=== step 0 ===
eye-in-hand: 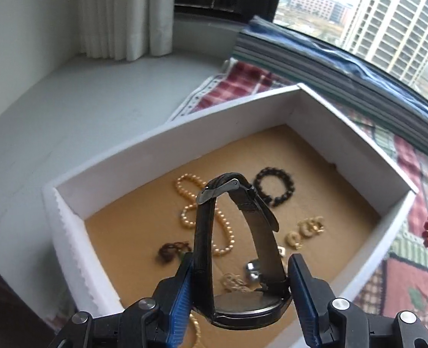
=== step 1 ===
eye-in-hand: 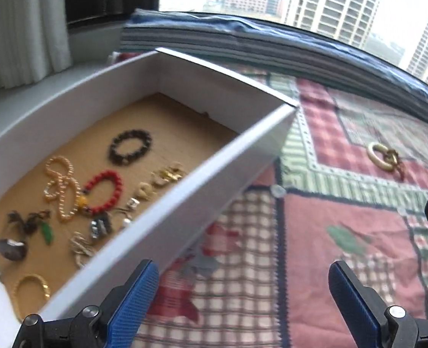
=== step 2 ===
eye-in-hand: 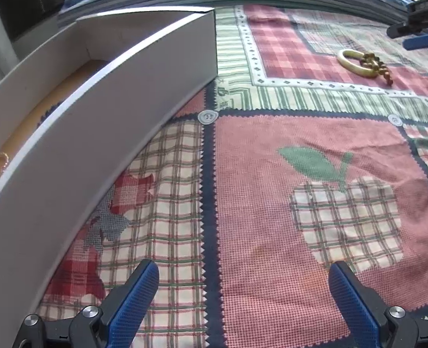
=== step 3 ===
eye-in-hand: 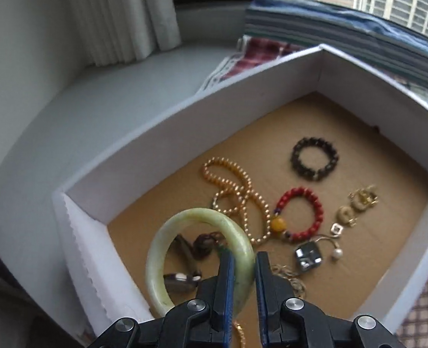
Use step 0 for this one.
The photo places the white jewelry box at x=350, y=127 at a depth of 37.0 centimetres.
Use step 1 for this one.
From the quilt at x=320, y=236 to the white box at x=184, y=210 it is 19.4 centimetres.
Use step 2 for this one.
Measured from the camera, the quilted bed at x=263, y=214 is 18.9 centimetres away.
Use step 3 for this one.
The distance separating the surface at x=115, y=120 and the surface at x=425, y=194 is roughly 60.6 centimetres.
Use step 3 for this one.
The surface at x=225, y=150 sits 35.2 centimetres from the camera.
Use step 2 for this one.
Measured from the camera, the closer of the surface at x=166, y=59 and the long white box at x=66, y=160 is the long white box at x=66, y=160.
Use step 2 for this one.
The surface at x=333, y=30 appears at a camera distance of 39.0 centimetres.
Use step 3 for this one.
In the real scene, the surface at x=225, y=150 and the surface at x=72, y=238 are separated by 24.4 centimetres, point to point.
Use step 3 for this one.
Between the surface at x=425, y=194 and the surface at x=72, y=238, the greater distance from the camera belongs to the surface at x=425, y=194.
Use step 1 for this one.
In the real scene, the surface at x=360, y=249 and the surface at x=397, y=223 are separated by 11.2 centimetres, point to point.
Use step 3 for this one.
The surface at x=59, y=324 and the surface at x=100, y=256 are 16.4 centimetres apart.
